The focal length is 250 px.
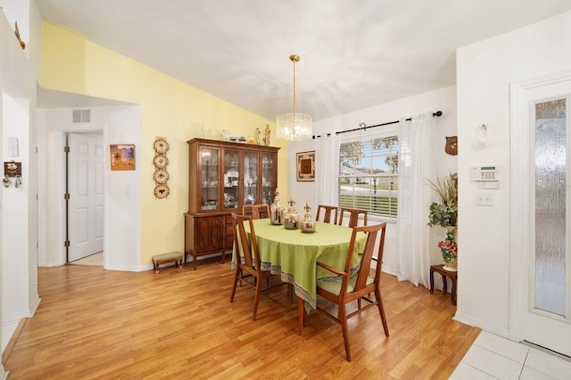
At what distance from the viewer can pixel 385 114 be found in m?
3.50

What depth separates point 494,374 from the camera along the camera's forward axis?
1.71 m

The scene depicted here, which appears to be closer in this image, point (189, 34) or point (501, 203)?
point (501, 203)

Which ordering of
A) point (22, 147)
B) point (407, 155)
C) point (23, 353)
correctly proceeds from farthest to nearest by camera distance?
point (407, 155) > point (22, 147) > point (23, 353)

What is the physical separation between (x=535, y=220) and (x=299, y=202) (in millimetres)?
3317

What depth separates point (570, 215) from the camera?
6.09 ft

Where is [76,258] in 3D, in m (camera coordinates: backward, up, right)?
(-3.88, -1.09, -3.31)

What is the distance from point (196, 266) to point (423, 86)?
3883 mm

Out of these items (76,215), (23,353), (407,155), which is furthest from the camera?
(76,215)

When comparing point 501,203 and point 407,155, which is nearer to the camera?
point 501,203

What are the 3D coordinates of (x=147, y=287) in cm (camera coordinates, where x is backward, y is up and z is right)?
(-296, -117, -166)

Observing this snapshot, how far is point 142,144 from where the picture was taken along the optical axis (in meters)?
3.47

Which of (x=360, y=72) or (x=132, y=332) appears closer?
(x=132, y=332)

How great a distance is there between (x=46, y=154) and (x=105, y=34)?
6.65 feet

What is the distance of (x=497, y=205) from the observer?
2131 millimetres

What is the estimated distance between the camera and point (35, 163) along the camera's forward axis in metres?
2.49

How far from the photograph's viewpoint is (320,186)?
4.28 metres

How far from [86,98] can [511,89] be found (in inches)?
177

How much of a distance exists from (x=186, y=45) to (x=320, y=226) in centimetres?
258

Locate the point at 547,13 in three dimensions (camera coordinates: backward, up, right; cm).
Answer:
(-183, 129, 192)

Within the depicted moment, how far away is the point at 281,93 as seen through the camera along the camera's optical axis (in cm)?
366

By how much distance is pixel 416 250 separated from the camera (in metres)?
3.09

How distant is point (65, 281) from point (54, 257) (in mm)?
869
